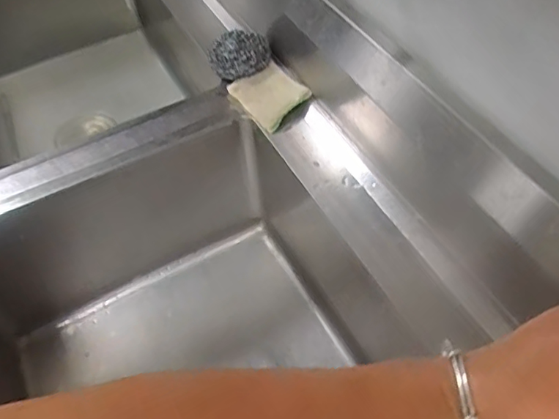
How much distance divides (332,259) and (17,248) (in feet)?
1.388

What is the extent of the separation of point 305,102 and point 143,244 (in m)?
0.324

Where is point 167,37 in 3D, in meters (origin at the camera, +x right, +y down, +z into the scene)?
(-0.250, -0.383, 1.150)

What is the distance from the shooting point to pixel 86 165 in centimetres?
63.2

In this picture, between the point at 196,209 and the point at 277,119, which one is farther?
the point at 196,209

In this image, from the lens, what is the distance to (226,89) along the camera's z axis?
690mm

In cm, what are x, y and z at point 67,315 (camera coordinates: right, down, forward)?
(-31.5, 15.7, 76.9)

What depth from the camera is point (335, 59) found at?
1.969ft

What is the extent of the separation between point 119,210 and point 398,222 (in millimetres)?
378

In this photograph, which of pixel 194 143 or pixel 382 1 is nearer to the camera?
pixel 382 1

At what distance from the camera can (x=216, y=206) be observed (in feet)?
2.562

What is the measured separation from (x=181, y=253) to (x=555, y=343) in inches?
25.20

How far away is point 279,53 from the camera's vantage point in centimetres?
72.4

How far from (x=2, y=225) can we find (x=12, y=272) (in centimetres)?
8.3

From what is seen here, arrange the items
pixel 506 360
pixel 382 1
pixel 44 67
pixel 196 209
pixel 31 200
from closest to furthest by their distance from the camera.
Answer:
pixel 506 360 < pixel 382 1 < pixel 31 200 < pixel 196 209 < pixel 44 67

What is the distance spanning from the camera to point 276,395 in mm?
235

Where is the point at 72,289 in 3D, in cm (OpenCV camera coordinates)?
(-30.2, 11.7, 75.6)

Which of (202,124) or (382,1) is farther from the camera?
(202,124)

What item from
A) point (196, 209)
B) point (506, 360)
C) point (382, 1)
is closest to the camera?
point (506, 360)

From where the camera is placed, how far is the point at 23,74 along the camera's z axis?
3.375 ft

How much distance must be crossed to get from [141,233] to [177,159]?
147 mm

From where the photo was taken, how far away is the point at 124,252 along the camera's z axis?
76.5cm

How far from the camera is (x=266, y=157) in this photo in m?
0.708
